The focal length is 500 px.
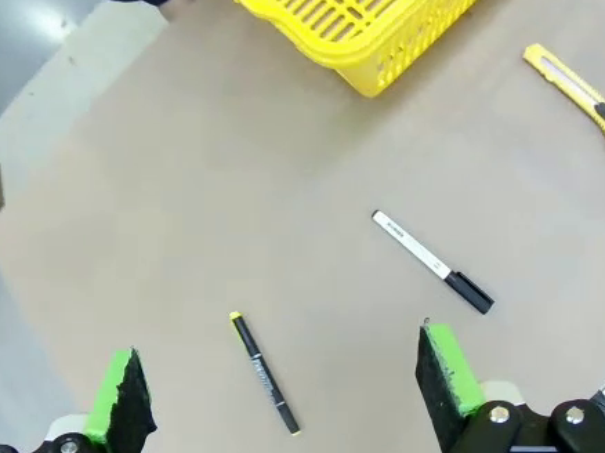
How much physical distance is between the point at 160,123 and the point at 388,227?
26.9 cm

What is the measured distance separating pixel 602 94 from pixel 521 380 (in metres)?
0.283

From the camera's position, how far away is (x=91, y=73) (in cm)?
162.8

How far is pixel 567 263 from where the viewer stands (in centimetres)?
41.9

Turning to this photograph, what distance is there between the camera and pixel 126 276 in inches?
20.44

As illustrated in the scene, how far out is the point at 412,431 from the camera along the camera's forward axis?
1.430ft

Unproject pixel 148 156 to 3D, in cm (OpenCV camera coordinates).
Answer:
(-16.8, -7.6, 52.5)

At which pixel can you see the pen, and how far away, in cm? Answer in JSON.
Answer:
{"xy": [265, 374], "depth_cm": 46.6}

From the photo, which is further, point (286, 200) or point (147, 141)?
point (147, 141)

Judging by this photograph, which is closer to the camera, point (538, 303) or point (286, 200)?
point (538, 303)

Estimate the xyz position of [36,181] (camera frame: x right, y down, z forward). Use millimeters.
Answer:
(-332, -54, 563)

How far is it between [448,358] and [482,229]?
343mm

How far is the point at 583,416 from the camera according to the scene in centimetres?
9.4

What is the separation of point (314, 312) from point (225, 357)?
10.1 centimetres

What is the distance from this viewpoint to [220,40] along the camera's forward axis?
1.696 feet

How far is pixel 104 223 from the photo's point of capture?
0.532 metres

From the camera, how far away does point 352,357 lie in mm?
456

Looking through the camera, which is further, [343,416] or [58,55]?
[58,55]
